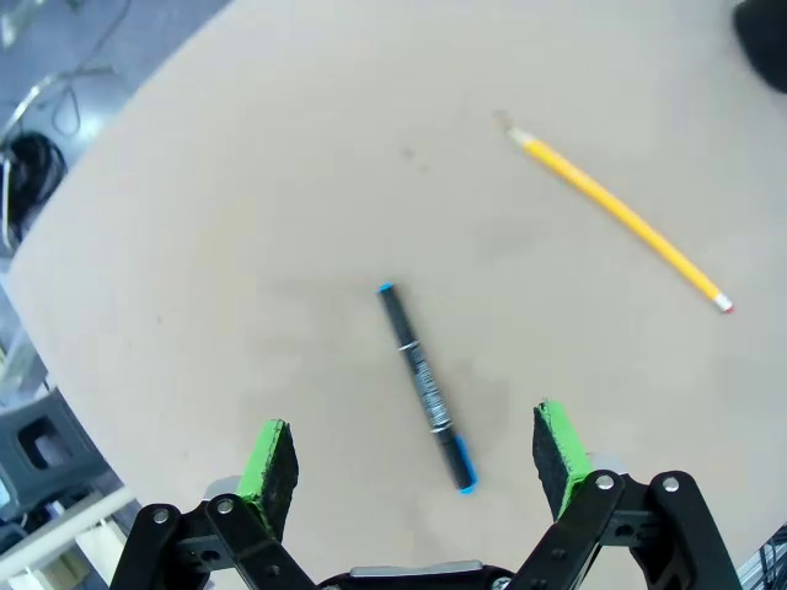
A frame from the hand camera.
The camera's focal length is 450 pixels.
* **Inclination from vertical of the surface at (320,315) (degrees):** 90
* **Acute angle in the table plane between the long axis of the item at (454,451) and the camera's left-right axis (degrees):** 66
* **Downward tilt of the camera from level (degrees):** 83
